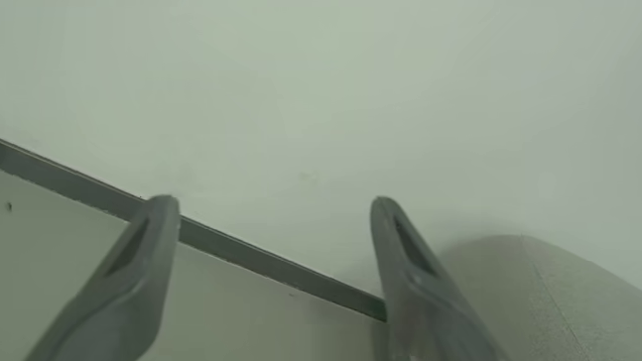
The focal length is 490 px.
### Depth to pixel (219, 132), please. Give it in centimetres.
63.8 centimetres.

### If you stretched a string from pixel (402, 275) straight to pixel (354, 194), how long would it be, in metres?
0.626 metres.

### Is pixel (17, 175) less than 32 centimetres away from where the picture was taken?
No.

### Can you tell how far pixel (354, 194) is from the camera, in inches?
28.4 inches.

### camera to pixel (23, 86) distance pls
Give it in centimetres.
57.0 centimetres.

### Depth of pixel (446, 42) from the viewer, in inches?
23.6 inches.

